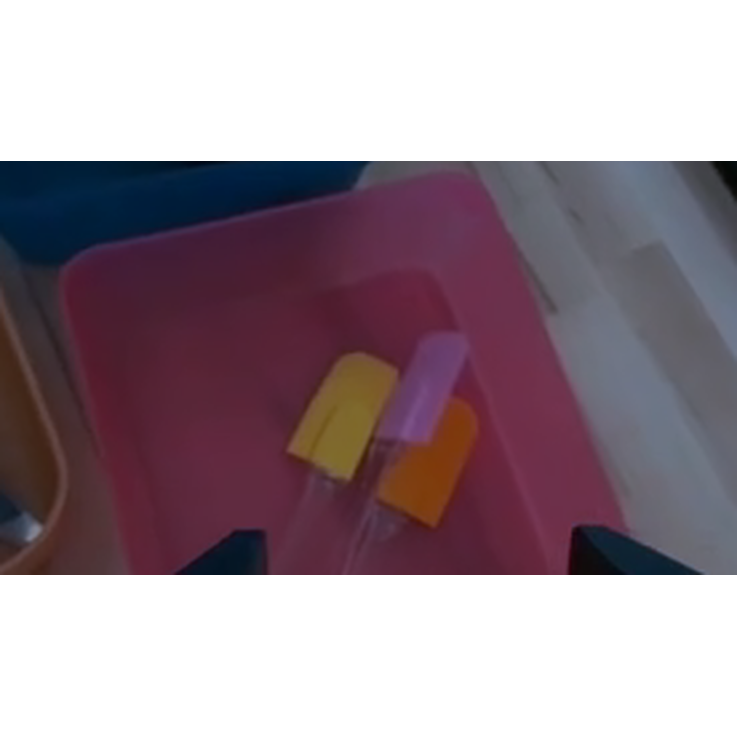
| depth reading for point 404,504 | 38 centimeters. |
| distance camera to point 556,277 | 45 centimeters. |
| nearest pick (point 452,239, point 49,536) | Point 49,536. |
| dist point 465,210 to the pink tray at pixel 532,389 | 8 centimeters. |
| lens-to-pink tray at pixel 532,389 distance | 37 centimeters. |
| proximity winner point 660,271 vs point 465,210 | Point 465,210. |
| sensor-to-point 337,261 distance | 42 centimeters. |
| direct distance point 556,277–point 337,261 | 11 centimeters. |
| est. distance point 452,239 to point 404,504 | 12 centimeters. |
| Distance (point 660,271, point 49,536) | 32 centimeters. |
